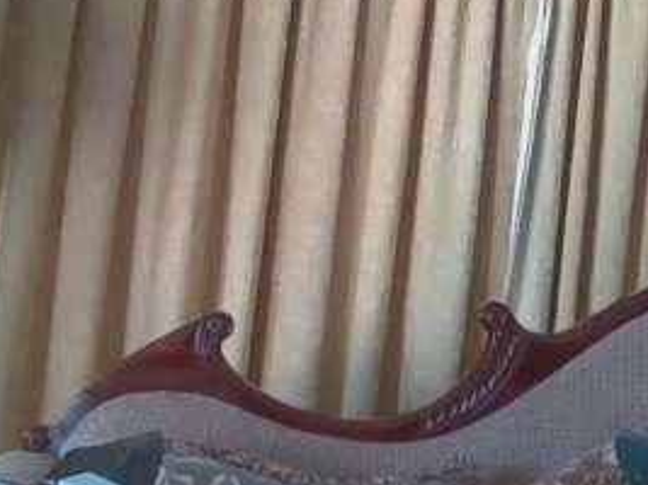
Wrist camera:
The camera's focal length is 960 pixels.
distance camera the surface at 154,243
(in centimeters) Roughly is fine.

Its depth is about 243 centimeters.

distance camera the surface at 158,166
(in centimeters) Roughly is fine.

Its depth is about 243 centimeters.

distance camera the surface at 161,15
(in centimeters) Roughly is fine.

Its depth is about 242 centimeters.

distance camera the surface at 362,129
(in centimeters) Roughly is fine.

Its depth is about 245 centimeters.

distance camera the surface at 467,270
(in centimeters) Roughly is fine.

Its depth is about 245 centimeters.

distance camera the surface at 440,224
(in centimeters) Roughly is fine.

Its depth is about 245 centimeters.

